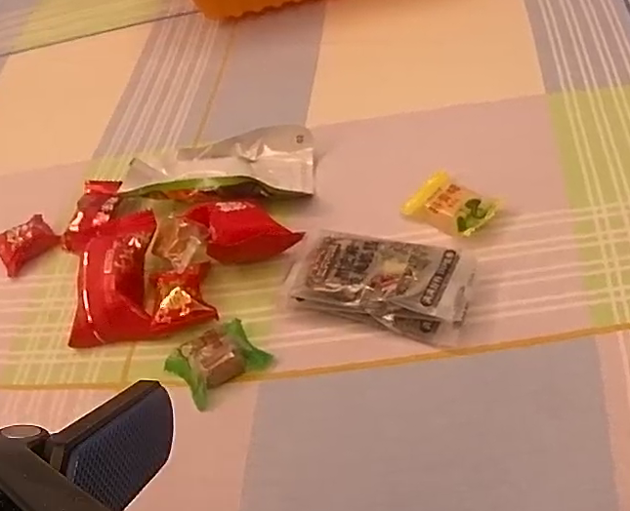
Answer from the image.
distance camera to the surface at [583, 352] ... 299 millimeters.
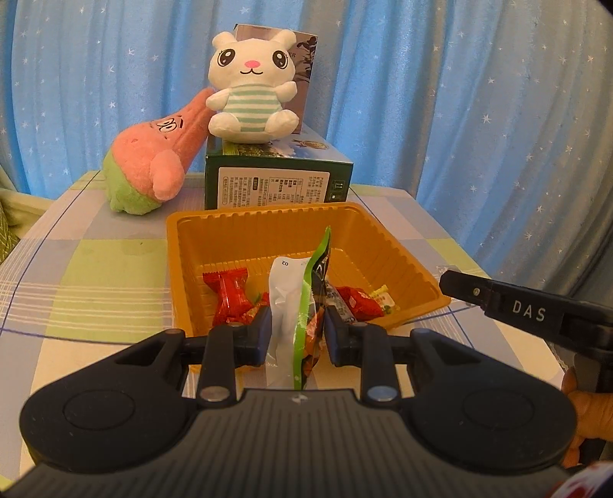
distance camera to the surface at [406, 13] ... 494 millimeters.
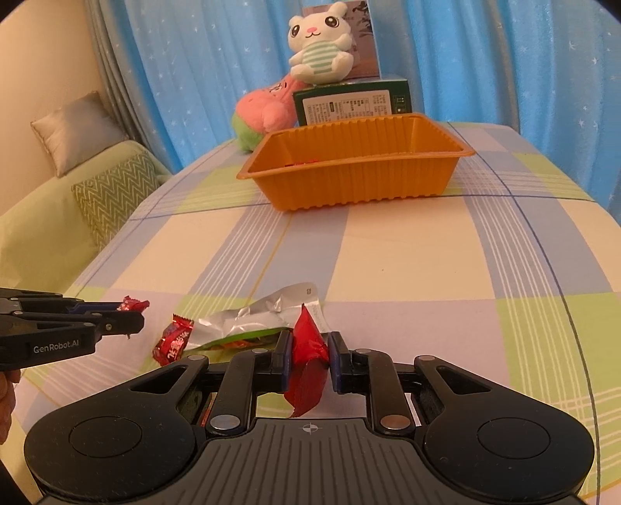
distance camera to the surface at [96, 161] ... 1036 millimeters.
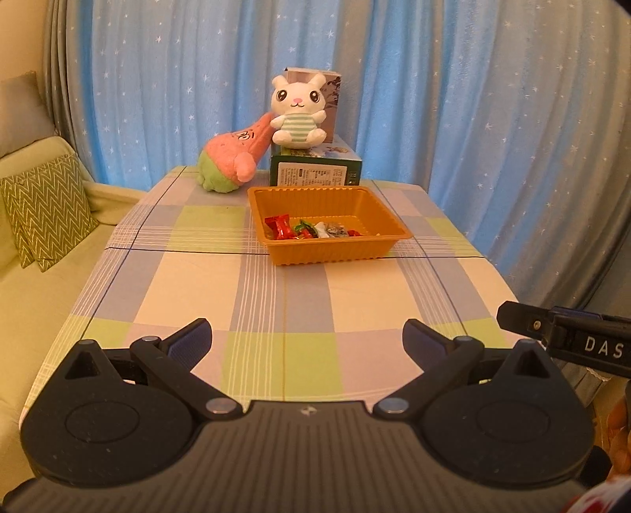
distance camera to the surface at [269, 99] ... 916 millimeters.
